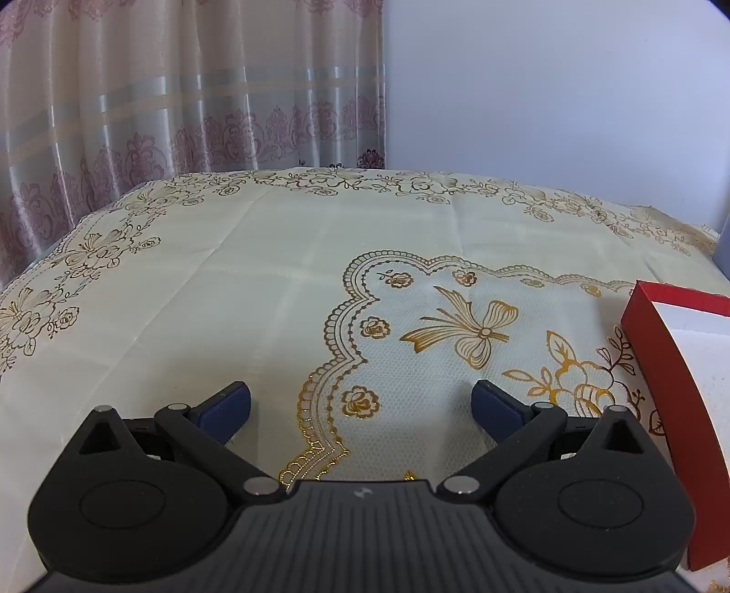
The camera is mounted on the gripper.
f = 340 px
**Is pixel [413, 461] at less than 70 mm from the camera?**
Nope

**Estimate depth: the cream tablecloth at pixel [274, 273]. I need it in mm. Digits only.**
240

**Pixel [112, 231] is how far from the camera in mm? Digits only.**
316

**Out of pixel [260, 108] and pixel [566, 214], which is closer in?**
pixel [566, 214]

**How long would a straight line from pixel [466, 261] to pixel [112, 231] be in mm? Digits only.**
383

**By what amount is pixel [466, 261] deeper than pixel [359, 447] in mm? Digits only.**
118

